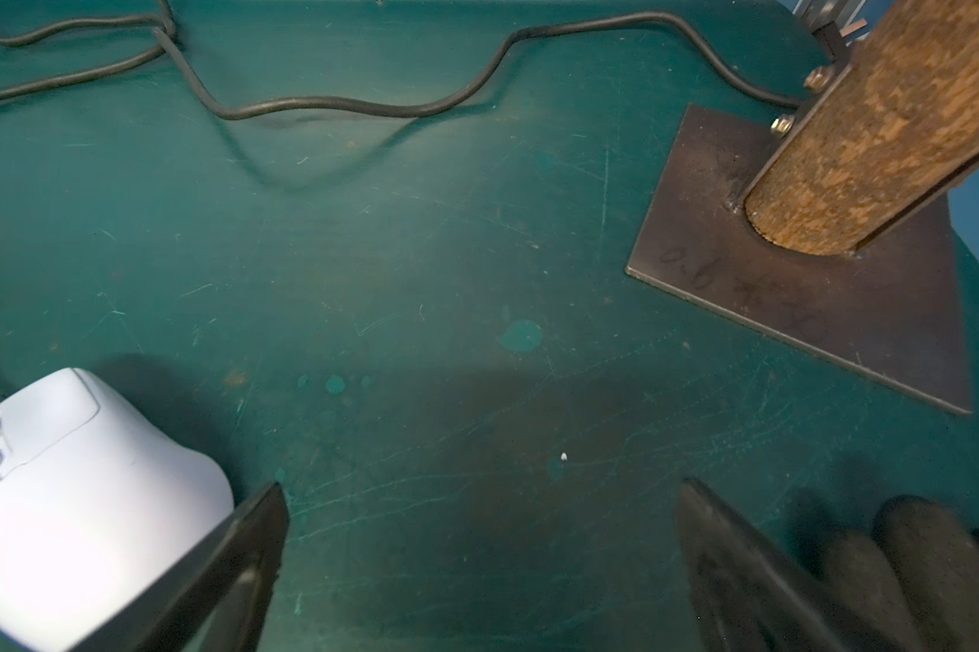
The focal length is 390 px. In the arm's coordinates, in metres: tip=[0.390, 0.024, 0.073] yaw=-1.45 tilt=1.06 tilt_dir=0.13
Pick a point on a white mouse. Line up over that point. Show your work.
White mouse: at (63, 504)
Where the gripper would land: (472, 540)
Offset right in the picture ≈ -0.129 m
Offset up in the picture ≈ 0.005 m
Picture right, in the arm's axes = (cos(yaw), sin(yaw)) = (cos(-1.45), sin(-1.45)) = (0.121, -0.993)
Picture up, in the arm's axes = (-sin(yaw), cos(yaw)) = (0.993, 0.121)
Move = offset right × picture right + offset up × picture up = -0.129 × (0.121, -0.993) + 0.005 × (0.993, 0.121) = (-0.011, 0.129) m
New position = tip + move = (0.390, 0.024) + (-0.011, 0.129) = (0.379, 0.153) m
Distance to move = √((-0.011)² + 0.129²) = 0.129 m
Lined up already (within 0.02 m)? 0.129 ≥ 0.02, so no
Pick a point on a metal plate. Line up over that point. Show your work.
Metal plate: at (759, 298)
Where the gripper would land: (472, 540)
Offset right in the picture ≈ 0.143 m
Offset up in the picture ≈ 0.098 m
Picture right, in the arm's axes = (cos(yaw), sin(yaw)) = (cos(-1.45), sin(-1.45)) = (0.121, -0.993)
Picture up, in the arm's axes = (-sin(yaw), cos(yaw)) = (0.993, 0.121)
Move = offset right × picture right + offset up × picture up = 0.143 × (0.121, -0.993) + 0.098 × (0.993, 0.121) = (0.115, -0.130) m
New position = tip + move = (0.390, 0.024) + (0.115, -0.130) = (0.505, -0.106) m
Distance to move = √(0.115² + (-0.130)²) = 0.174 m
Lined up already (within 0.02 m)? 0.174 ≥ 0.02, so no
